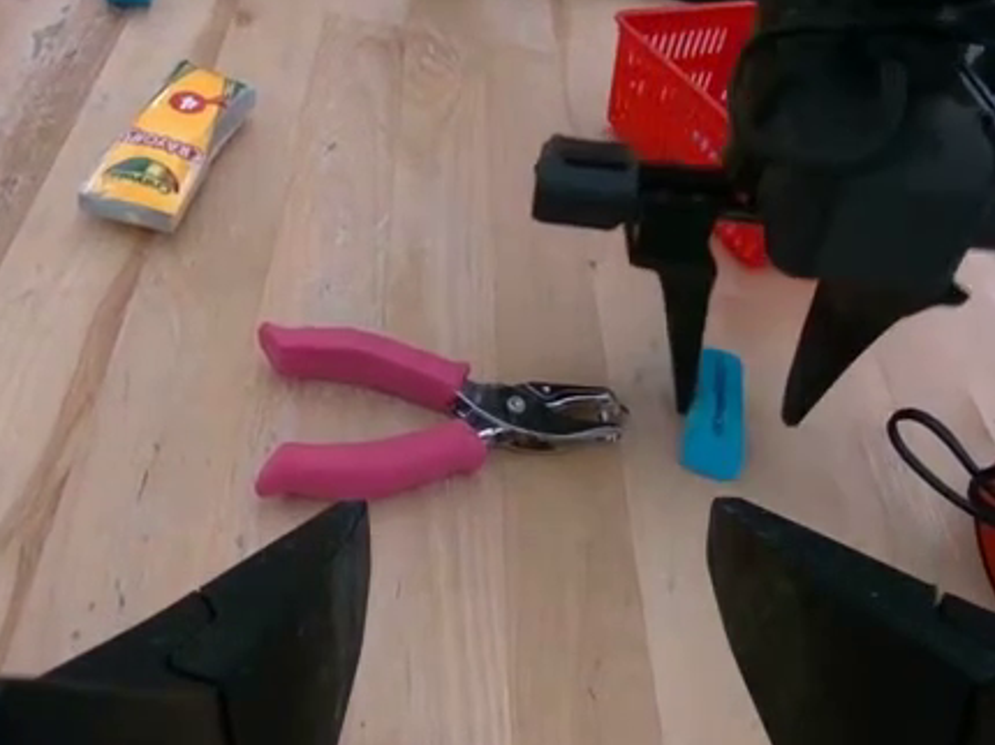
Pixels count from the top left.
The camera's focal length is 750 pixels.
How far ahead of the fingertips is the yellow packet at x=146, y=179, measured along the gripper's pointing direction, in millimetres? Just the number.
202
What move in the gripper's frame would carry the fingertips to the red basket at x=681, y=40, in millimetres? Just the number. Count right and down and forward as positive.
[+107, -98, +362]
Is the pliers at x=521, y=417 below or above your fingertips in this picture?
above
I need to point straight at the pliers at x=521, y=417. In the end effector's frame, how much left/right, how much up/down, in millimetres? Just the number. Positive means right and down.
[+8, +42]
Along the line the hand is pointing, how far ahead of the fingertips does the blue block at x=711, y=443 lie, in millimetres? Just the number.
169
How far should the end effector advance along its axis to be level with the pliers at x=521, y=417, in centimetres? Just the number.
15.0
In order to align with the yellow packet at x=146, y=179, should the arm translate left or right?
left
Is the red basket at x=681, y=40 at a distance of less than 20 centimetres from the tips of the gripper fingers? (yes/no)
no
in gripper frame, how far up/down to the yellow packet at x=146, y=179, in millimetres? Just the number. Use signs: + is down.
-35
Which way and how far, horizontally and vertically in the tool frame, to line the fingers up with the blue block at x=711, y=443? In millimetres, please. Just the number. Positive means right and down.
[+83, +60]
